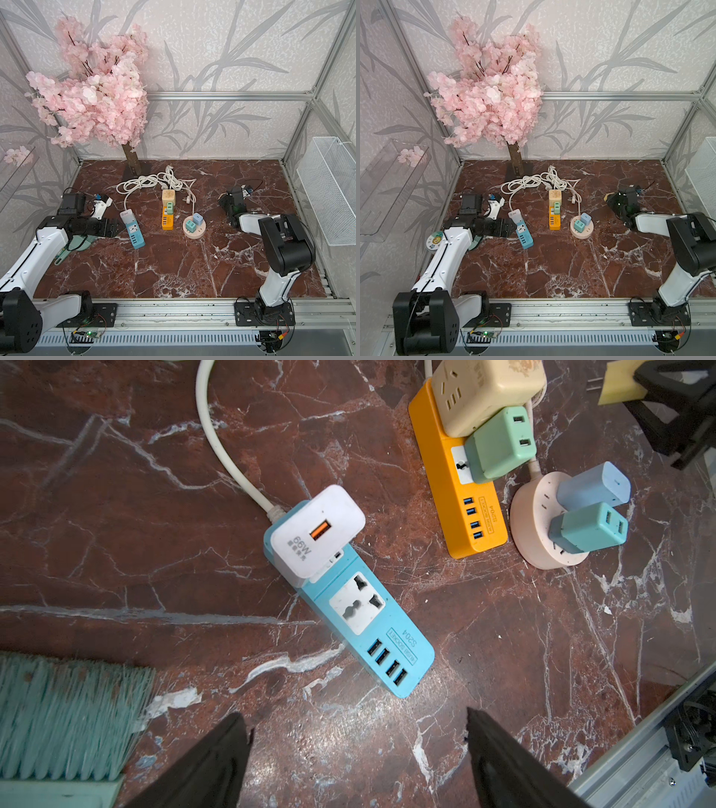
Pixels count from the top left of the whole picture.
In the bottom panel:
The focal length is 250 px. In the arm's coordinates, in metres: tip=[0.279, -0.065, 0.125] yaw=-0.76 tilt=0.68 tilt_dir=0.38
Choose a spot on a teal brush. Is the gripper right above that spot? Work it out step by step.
Teal brush: at (70, 709)
Where the gripper would land: (310, 669)
Offset right in the image ≈ -0.142 m
Offset up in the image ≈ -0.011 m
Image right, in the arm's axes = (cos(yaw), sin(yaw)) = (cos(-0.76), sin(-0.76)) = (0.725, -0.689)
Image up, in the arm's axes = (-sin(yaw), cos(yaw)) = (0.689, 0.725)
Move = offset right × image right + offset up × image up = -0.142 × (0.725, -0.689) + (-0.011) × (0.689, 0.725) = (-0.111, 0.090) m
New position = tip + move = (0.279, -0.065) + (-0.111, 0.090) = (0.168, 0.025) m
Length of the move = √((-0.111)² + 0.090²) = 0.143 m
Lined up (within 0.02 m)? 0.143 ≥ 0.02, so no
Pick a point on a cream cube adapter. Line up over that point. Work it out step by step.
Cream cube adapter: at (483, 391)
Where the gripper would land: (310, 669)
Offset right in the image ≈ 0.110 m
Offset up in the image ≈ 0.192 m
Image right, in the arm's axes = (cos(yaw), sin(yaw)) = (cos(-0.76), sin(-0.76)) = (0.725, -0.689)
Image up, in the arm's axes = (-sin(yaw), cos(yaw)) = (0.689, 0.725)
Move = offset right × image right + offset up × image up = 0.110 × (0.725, -0.689) + 0.192 × (0.689, 0.725) = (0.212, 0.063) m
New position = tip + move = (0.279, -0.065) + (0.212, 0.063) = (0.491, -0.002) m
Length of the move = √(0.212² + 0.063²) = 0.221 m
Lined up already (within 0.02 m)? 0.221 ≥ 0.02, so no
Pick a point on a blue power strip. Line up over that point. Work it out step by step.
Blue power strip: at (364, 623)
Where the gripper would land: (310, 669)
Offset right in the image ≈ 0.035 m
Offset up in the image ≈ 0.034 m
Image right, in the arm's axes = (cos(yaw), sin(yaw)) = (cos(-0.76), sin(-0.76)) = (0.725, -0.689)
Image up, in the arm's axes = (-sin(yaw), cos(yaw)) = (0.689, 0.725)
Move = offset right × image right + offset up × image up = 0.035 × (0.725, -0.689) + 0.034 × (0.689, 0.725) = (0.049, 0.001) m
New position = tip + move = (0.279, -0.065) + (0.049, 0.001) = (0.328, -0.064) m
Length of the move = √(0.049² + 0.001²) = 0.049 m
Lined up already (within 0.02 m)? 0.049 ≥ 0.02, so no
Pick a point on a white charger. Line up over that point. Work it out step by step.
White charger: at (317, 530)
Where the gripper would land: (310, 669)
Offset right in the image ≈ -0.011 m (as if seen from straight overhead; perspective puts the point's pixel right of the landing spot)
Offset up in the image ≈ 0.081 m
Image right, in the arm's axes = (cos(yaw), sin(yaw)) = (cos(-0.76), sin(-0.76)) = (0.725, -0.689)
Image up, in the arm's axes = (-sin(yaw), cos(yaw)) = (0.689, 0.725)
Move = offset right × image right + offset up × image up = -0.011 × (0.725, -0.689) + 0.081 × (0.689, 0.725) = (0.048, 0.066) m
New position = tip + move = (0.279, -0.065) + (0.048, 0.066) = (0.327, 0.001) m
Length of the move = √(0.048² + 0.066²) = 0.082 m
Lined up already (within 0.02 m)? 0.082 ≥ 0.02, so no
